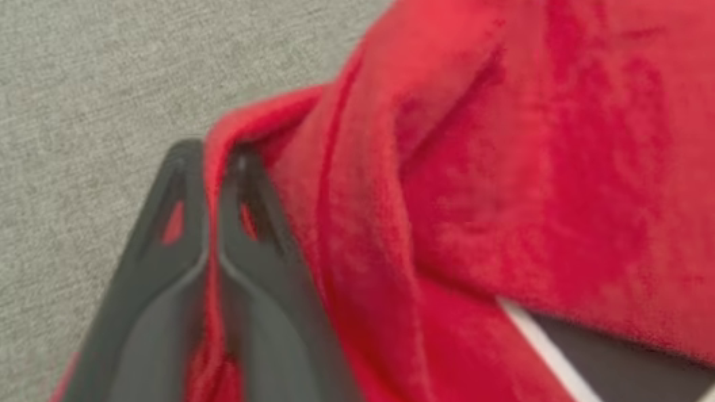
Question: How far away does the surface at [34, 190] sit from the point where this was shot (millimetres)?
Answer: 149

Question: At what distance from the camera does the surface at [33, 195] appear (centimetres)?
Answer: 14.8

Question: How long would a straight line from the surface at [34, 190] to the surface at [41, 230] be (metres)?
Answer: 0.011

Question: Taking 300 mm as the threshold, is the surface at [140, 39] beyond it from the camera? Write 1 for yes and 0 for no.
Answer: 0

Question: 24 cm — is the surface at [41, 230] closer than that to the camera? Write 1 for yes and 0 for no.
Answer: 1

